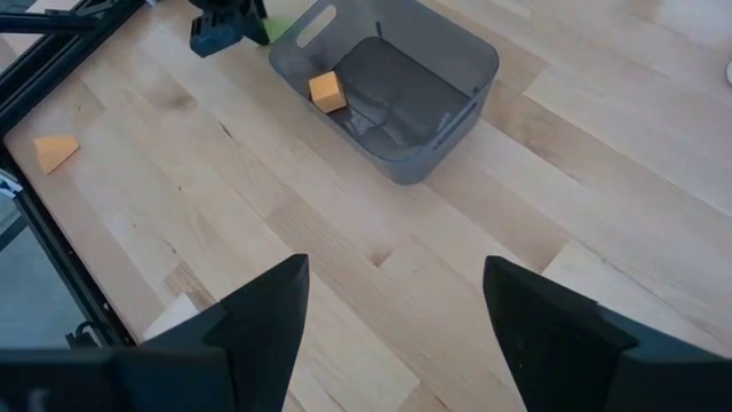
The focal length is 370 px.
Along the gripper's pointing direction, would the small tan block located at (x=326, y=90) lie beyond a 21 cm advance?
Yes
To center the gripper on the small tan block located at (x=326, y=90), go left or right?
left
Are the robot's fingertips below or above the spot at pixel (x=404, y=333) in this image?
Above
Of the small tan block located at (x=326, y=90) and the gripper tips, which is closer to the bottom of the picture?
The gripper tips
